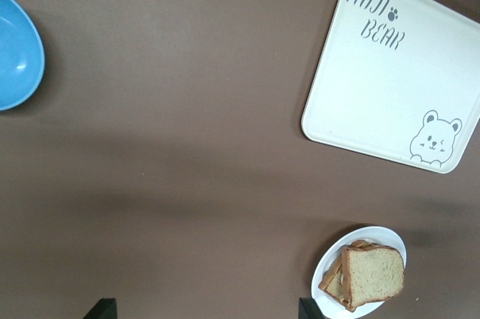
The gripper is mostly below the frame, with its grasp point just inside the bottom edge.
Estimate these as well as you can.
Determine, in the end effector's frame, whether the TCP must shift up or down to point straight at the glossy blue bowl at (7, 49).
up
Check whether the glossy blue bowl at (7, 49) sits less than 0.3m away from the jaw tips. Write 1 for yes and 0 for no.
0
